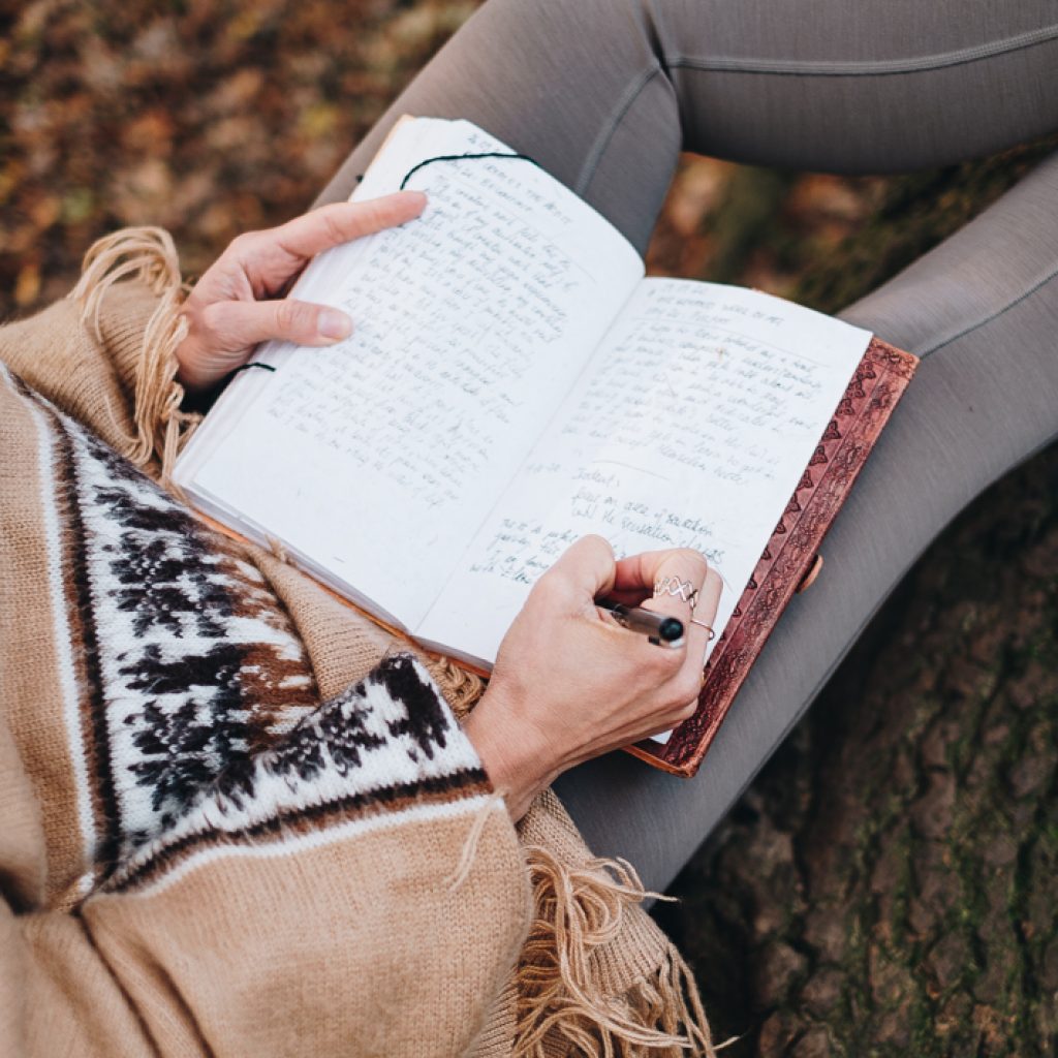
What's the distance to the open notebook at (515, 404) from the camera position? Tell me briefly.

The open notebook at (515, 404) sits 59.3 cm from the camera.

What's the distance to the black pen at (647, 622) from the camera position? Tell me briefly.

The black pen at (647, 622) sits 50.4 cm from the camera.

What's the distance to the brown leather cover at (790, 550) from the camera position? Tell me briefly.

The brown leather cover at (790, 550) sits 56.3 cm from the camera.

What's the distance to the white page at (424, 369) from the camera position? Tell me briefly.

The white page at (424, 369) sits 58.3 cm from the camera.

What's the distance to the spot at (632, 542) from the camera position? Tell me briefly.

The spot at (632, 542) sits 56.5 cm from the camera.

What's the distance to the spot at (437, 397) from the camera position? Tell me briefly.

The spot at (437, 397) sits 58.1 cm from the camera.

